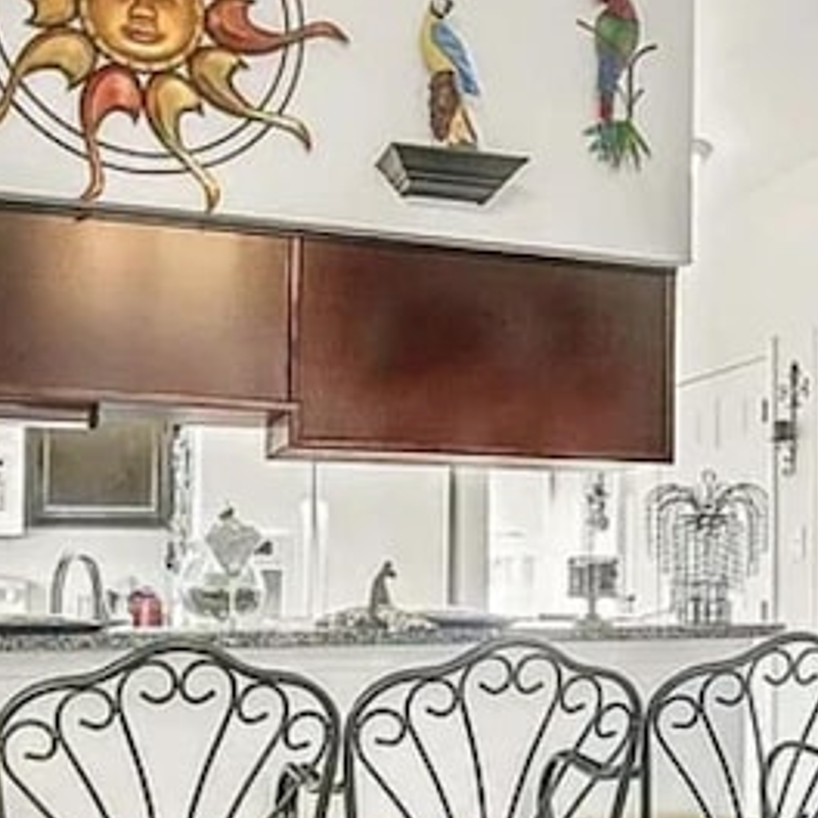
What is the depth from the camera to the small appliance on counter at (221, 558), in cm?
297.9
